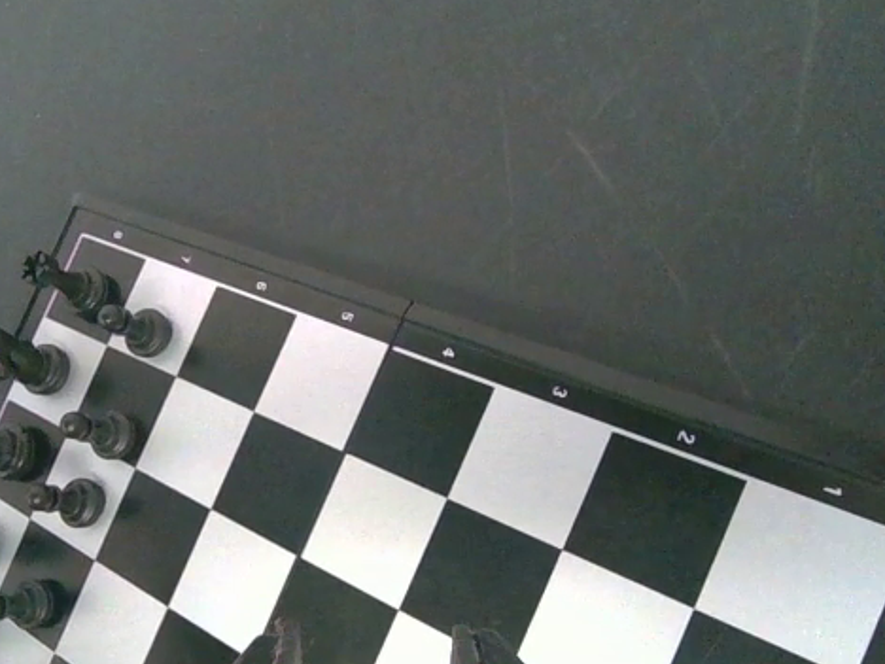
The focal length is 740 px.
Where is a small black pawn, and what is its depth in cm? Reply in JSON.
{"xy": [144, 328], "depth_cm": 22.9}
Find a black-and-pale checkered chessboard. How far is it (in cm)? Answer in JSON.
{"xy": [354, 473], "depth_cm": 20.4}
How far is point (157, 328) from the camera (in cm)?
23.3
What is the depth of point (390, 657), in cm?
19.0
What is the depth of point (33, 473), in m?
0.248
